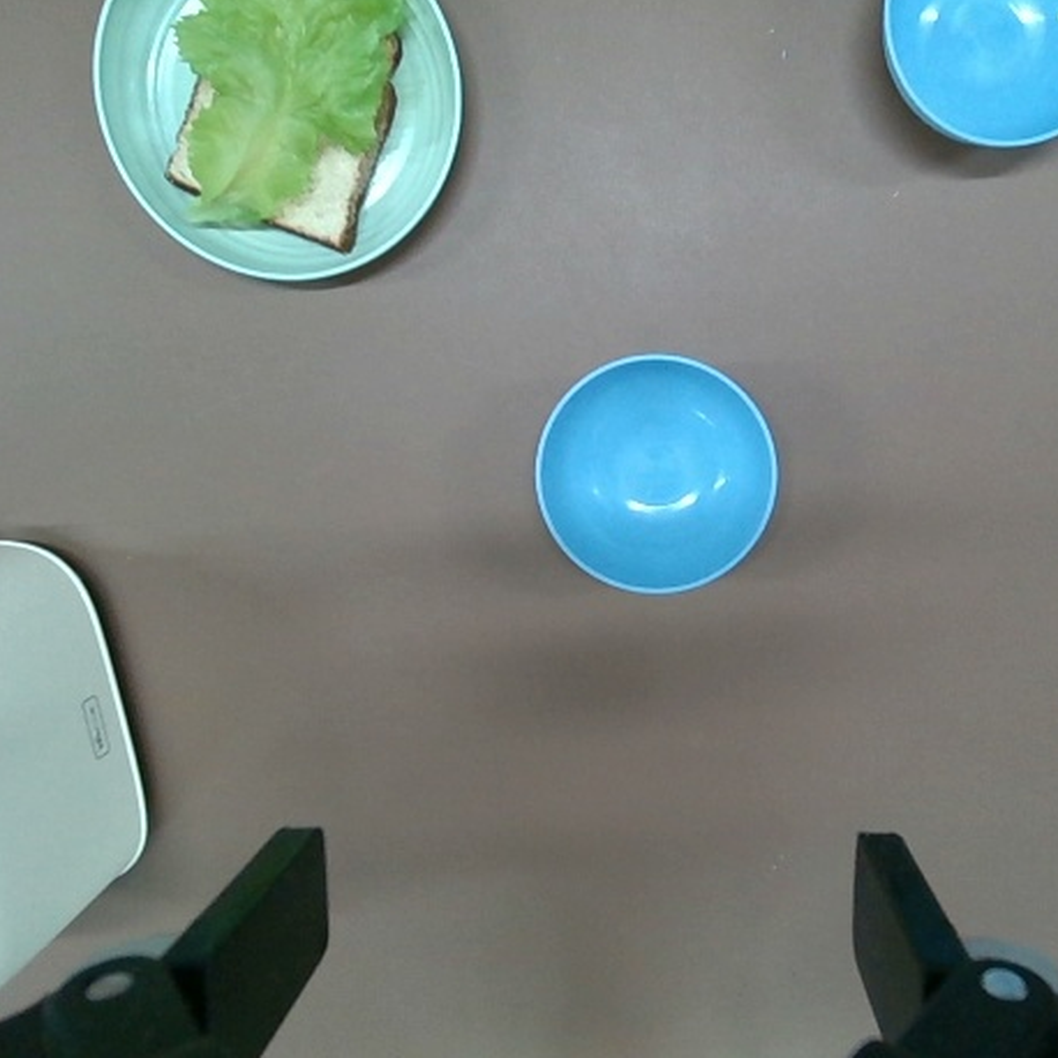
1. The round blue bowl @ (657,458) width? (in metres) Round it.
0.14 m
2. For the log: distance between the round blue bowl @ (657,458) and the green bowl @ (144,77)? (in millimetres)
356 mm
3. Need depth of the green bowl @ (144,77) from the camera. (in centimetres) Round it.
49 cm
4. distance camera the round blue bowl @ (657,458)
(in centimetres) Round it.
53 cm
